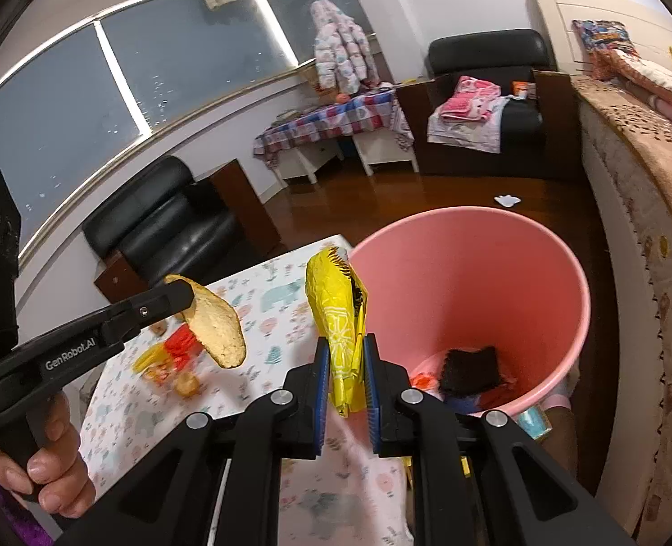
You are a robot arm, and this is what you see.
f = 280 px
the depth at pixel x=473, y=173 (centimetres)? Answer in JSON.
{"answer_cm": 126.0}
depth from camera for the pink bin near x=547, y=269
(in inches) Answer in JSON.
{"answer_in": 7.7}
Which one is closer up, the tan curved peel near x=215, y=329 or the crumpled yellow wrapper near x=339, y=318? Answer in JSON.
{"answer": "crumpled yellow wrapper"}
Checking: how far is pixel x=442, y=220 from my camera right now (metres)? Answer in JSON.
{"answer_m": 0.274}
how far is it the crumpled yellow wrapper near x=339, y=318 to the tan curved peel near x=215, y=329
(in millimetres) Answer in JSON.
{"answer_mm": 88}
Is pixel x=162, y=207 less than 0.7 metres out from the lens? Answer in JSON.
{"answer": false}
